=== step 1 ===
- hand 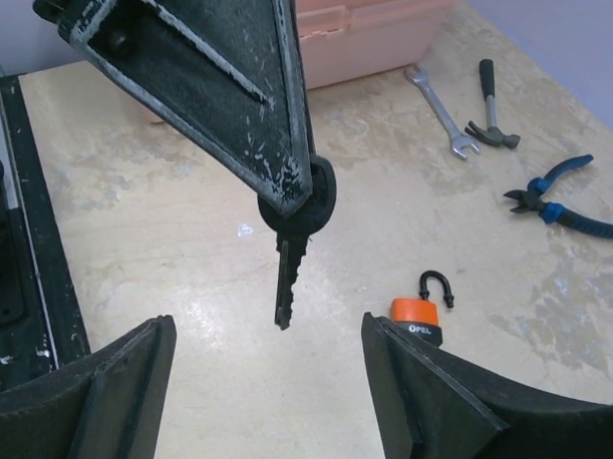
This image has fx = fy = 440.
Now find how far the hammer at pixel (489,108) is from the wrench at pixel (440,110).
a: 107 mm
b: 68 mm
b: 68 mm
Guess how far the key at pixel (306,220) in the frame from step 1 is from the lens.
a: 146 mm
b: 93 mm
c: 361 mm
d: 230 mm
a: 146 mm
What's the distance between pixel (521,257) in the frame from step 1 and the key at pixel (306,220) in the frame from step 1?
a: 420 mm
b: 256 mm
a: 420 mm
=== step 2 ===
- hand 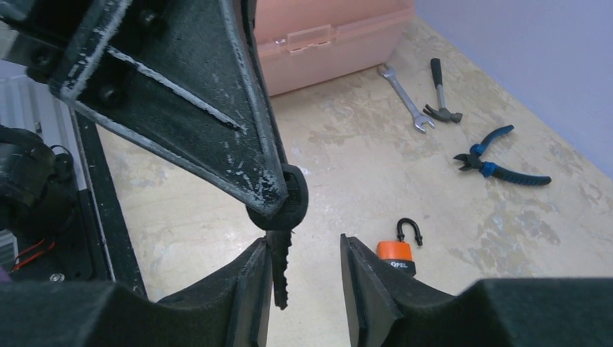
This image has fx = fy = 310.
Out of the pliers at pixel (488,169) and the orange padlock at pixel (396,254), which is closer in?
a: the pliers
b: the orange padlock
b: the orange padlock
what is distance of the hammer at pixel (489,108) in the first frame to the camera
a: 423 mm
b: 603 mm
b: 603 mm
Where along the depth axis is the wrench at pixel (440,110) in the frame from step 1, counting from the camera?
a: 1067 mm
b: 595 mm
b: 595 mm
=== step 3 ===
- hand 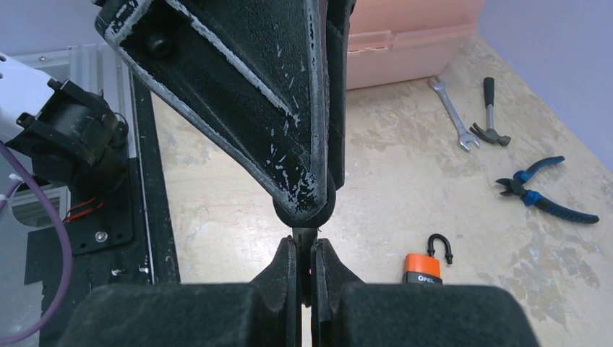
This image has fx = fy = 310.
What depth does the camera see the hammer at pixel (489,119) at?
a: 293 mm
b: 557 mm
b: 557 mm
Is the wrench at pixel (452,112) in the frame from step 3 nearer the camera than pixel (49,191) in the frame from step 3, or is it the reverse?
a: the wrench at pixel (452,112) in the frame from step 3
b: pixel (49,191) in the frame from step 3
b: pixel (49,191) in the frame from step 3
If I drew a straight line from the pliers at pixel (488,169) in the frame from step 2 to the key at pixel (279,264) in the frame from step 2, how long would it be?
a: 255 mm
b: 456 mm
b: 456 mm
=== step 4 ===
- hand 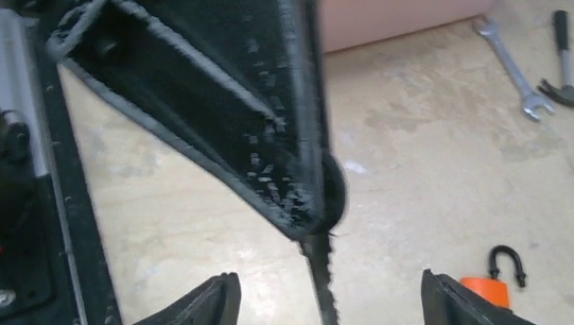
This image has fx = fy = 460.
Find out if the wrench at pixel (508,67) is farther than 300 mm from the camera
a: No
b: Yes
b: Yes
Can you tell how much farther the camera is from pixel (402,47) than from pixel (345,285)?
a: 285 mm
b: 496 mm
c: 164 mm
c: 164 mm
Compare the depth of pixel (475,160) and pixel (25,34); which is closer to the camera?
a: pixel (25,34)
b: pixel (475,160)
b: pixel (475,160)
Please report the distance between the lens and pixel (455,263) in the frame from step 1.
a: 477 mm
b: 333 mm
a: 477 mm
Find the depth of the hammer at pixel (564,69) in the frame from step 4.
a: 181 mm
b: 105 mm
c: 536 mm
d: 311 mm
c: 536 mm
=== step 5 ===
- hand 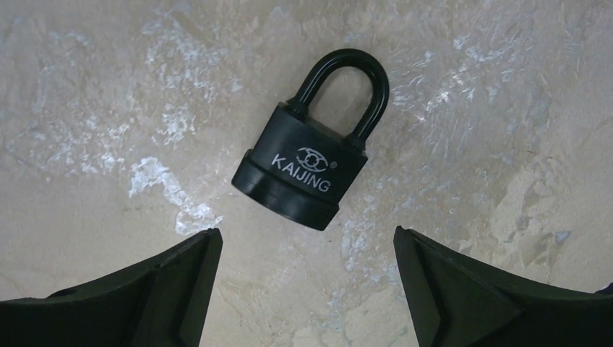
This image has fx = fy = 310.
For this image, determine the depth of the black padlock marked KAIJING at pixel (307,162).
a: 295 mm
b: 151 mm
b: 151 mm
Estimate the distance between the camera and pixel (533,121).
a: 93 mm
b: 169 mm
b: 169 mm
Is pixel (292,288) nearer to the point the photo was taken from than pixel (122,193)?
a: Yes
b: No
b: No
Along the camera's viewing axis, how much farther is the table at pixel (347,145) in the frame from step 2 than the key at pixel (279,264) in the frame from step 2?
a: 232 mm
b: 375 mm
b: 375 mm
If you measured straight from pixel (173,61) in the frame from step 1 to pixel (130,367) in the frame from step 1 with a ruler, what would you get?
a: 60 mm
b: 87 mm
b: 87 mm
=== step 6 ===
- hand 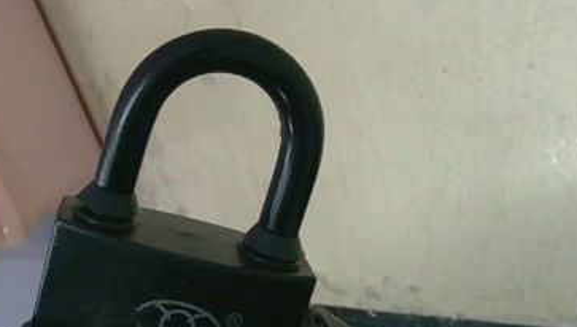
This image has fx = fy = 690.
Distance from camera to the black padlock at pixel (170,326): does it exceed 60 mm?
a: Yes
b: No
a: Yes
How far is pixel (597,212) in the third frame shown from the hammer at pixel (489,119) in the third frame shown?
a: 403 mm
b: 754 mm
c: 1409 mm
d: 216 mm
d: 216 mm
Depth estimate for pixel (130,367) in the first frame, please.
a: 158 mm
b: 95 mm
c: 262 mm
b: 95 mm
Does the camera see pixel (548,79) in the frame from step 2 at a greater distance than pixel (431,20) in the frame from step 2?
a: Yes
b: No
b: No
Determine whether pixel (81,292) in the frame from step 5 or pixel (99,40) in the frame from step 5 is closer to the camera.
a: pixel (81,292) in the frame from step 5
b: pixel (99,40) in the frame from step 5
a: pixel (81,292) in the frame from step 5
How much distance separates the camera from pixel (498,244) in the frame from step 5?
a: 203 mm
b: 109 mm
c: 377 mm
a: 203 mm
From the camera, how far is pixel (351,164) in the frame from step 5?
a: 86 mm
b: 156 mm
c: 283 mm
b: 156 mm
